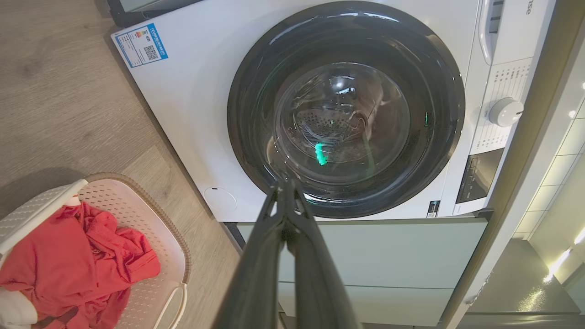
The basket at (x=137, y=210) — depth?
40.7 cm
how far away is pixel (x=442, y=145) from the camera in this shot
45.2 cm
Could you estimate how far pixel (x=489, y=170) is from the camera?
52.1 cm
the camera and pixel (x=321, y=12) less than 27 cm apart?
no
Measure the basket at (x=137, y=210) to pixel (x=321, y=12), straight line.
47.1 cm
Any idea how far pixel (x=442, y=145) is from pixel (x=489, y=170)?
19.1 cm
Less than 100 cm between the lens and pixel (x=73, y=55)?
yes
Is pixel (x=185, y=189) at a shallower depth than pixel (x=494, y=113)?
no
